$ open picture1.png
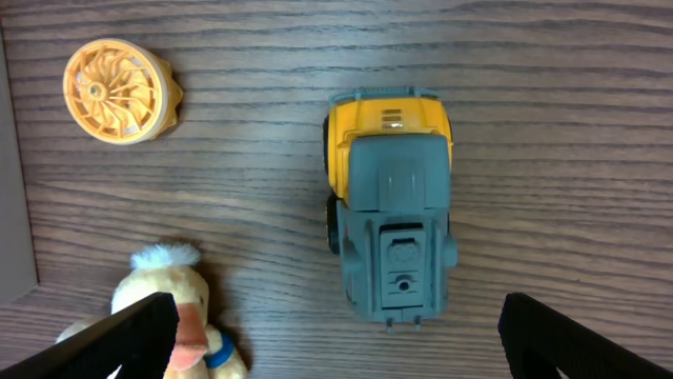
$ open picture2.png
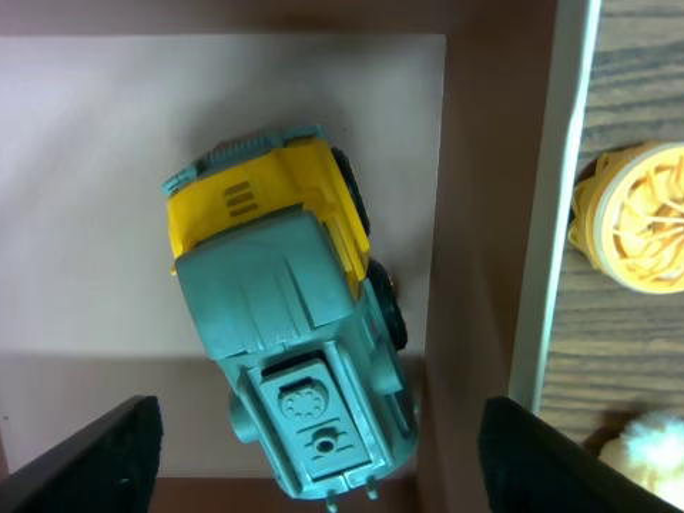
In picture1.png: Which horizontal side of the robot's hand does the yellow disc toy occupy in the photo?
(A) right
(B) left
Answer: (B) left
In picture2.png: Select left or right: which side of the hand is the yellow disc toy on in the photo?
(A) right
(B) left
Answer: (A) right
